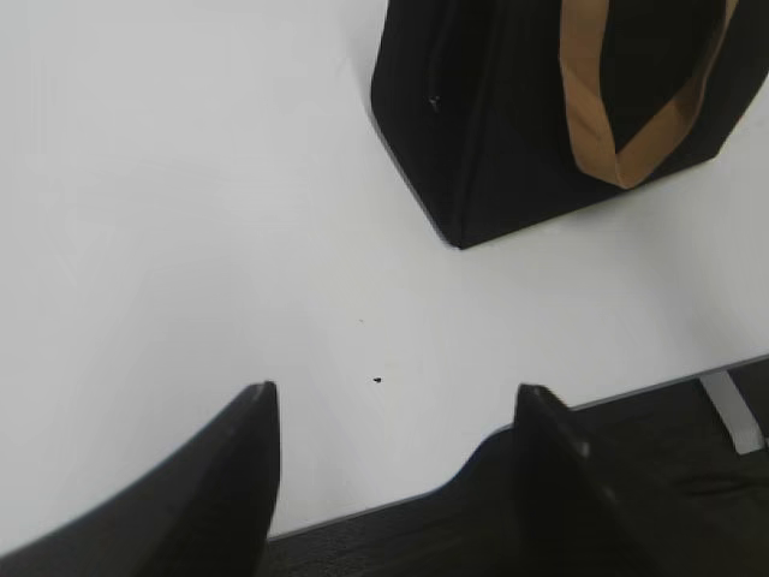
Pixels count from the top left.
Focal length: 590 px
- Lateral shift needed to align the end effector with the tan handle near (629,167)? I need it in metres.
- right: 0.160 m
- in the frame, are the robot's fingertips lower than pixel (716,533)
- no
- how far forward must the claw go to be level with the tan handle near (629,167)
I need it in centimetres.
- 30.0 cm
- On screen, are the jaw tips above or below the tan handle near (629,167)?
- below
